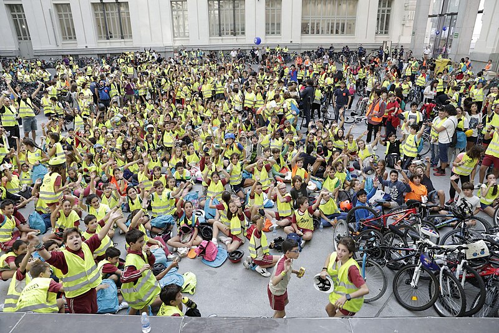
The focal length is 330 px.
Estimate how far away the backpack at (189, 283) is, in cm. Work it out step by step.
Endpoints: (190, 271), (189, 294)
Real span ≈ 34.8 cm
Span in pixels = √((190 - 189)² + (294 - 271)²) = 23 px
Depth = focal length · real span / span in pixels = 330 · 34.8 / 23 = 499.3 cm
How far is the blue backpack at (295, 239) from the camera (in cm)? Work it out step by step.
Endpoints: (287, 234), (302, 247)
Real span ≈ 36.4 cm
Span in pixels = √((302 - 287)² + (247 - 234)²) = 20 px
Depth = focal length · real span / span in pixels = 330 · 36.4 / 20 = 600.6 cm
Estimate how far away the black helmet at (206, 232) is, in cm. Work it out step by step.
Endpoints: (205, 223), (205, 240)
Real span ≈ 31.8 cm
Span in pixels = 240 - 223 = 17 px
Depth = focal length · real span / span in pixels = 330 · 31.8 / 17 = 617.3 cm
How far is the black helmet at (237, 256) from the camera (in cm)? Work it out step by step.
Endpoints: (228, 256), (243, 256)
Real span ≈ 26.7 cm
Span in pixels = 243 - 228 = 15 px
Depth = focal length · real span / span in pixels = 330 · 26.7 / 15 = 587.4 cm
